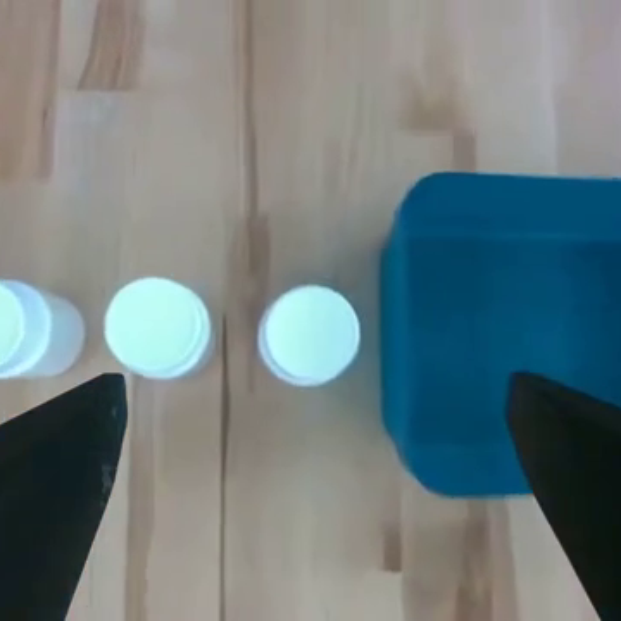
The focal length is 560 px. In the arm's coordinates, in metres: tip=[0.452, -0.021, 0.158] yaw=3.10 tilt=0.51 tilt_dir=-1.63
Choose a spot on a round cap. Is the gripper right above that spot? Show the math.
Round cap: pixel (309, 333)
Going straight down, the gripper lands at: (296, 395)
Error right in the picture ~ 0.002 m
Error up in the picture ~ 0.024 m
Picture right, in the arm's axes = (cos(yaw), sin(yaw)) = (cos(3.10), sin(3.10)) = (-0.999, 0.042)
Picture up, in the arm's axes = (-sin(yaw), cos(yaw)) = (-0.042, -0.999)
Move = error right * picture right + error up * picture up = 0.002 * (-0.999, 0.042) + 0.024 * (-0.042, -0.999) = (-0.003, -0.024) m
Goal = tip + move = (0.452, -0.021) + (-0.003, -0.024) = (0.449, -0.045) m
Length of the move = sqrt((-0.003)**2 + (-0.024)**2) = 0.024 m
Lined up (within 0.02 m)? 0.024 >= 0.02, so no
